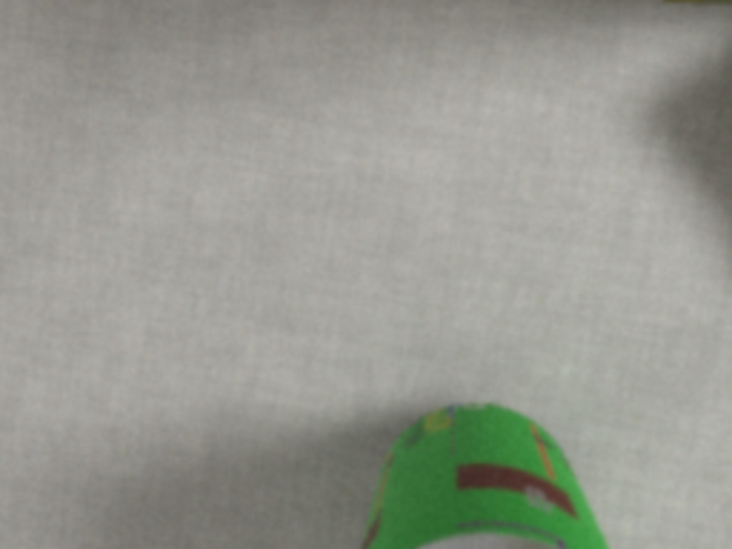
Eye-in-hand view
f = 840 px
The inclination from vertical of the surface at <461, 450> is 0°.
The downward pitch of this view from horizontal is 83°.
